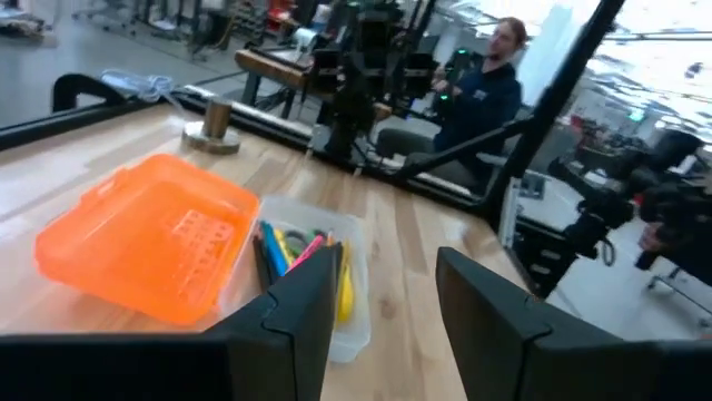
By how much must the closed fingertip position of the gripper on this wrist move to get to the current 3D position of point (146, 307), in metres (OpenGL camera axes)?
(-0.179, -0.063, -0.176)

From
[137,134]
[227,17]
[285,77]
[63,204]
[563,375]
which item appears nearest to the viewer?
[563,375]

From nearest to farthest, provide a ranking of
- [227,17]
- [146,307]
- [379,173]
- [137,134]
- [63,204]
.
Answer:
[146,307]
[63,204]
[137,134]
[379,173]
[227,17]

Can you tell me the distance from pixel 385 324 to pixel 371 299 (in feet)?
0.127

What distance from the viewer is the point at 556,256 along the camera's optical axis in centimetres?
84.5

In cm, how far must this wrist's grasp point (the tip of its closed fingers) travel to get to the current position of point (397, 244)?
45.9

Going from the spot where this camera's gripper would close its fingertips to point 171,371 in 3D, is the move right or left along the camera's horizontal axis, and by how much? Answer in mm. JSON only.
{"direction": "left", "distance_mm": 28}

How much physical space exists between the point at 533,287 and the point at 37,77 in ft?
11.289

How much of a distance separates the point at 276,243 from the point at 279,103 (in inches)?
74.75

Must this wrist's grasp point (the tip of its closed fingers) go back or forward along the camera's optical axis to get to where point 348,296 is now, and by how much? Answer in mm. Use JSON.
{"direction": "forward", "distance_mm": 275}

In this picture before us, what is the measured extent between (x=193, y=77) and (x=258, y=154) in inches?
134.14

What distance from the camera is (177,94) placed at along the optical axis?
738 millimetres

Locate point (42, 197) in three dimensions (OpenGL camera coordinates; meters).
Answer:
(-0.328, 0.008, -0.371)

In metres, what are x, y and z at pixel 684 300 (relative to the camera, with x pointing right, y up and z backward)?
(3.239, -0.942, -3.543)

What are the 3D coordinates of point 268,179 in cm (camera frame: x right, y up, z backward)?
(-14.9, 4.2, -60.1)

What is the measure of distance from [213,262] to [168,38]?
16.677 ft

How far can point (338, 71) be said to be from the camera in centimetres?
57.7

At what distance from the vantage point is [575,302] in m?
2.773

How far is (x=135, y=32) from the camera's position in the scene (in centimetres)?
426.0

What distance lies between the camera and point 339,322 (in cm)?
35.8

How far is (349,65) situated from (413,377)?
0.442m

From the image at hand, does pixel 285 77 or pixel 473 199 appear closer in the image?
pixel 473 199

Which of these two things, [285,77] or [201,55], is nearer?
[285,77]

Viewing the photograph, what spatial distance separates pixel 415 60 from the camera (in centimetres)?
57.5

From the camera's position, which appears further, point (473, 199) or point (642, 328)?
point (642, 328)

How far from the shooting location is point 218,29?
438.8cm

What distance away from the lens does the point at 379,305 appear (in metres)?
0.417
